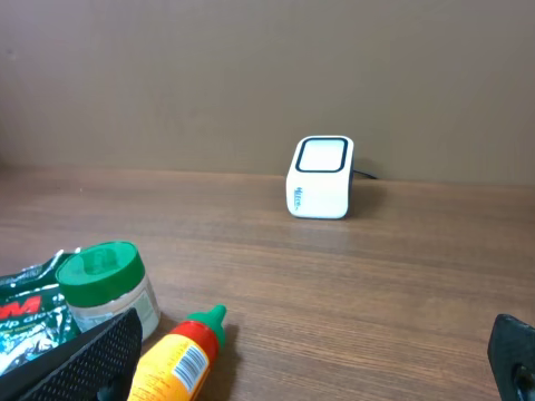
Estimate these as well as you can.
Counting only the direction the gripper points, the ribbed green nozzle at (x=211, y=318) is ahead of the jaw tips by 6.7 inches.
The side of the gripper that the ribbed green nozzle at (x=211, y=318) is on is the left.
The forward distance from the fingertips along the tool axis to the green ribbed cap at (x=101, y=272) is 6.9 inches.
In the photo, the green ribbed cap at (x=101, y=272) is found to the left of the gripper.
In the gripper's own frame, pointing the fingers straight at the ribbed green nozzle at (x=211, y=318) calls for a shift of 3.6 inches left and 6.0 inches down.
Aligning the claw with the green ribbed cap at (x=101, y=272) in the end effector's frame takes 7.1 inches left and 4.3 inches down.
